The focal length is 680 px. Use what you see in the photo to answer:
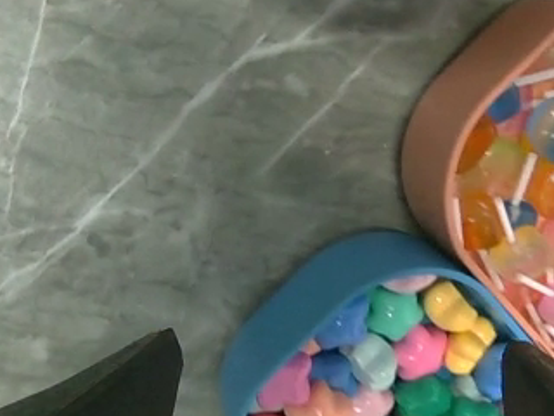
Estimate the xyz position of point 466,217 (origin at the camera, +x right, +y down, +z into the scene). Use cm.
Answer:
(6.5, 0.3, 22.8)

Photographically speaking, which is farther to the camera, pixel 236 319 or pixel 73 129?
pixel 236 319

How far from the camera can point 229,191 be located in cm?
22.5

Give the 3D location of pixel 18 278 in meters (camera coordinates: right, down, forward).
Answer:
(-0.079, 0.022, 0.218)

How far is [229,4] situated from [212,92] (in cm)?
2.6

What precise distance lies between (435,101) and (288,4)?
0.053m

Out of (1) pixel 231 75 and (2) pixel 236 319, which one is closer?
(1) pixel 231 75

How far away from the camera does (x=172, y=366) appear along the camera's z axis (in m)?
0.149

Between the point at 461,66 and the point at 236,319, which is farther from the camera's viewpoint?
the point at 236,319

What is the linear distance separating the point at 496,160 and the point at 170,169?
10.6cm

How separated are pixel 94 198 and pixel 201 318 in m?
0.054

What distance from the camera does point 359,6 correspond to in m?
0.216

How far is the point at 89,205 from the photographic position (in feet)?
0.710

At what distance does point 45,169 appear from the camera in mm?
210

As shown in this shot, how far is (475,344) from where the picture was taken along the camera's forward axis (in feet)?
0.797

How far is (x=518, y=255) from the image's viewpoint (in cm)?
23.6

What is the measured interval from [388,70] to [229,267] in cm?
8.5

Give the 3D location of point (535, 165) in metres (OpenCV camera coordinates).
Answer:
(0.089, -0.015, 0.227)

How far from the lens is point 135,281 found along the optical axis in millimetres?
228

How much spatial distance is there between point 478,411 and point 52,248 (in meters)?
0.161

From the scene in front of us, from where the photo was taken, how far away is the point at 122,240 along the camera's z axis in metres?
0.222
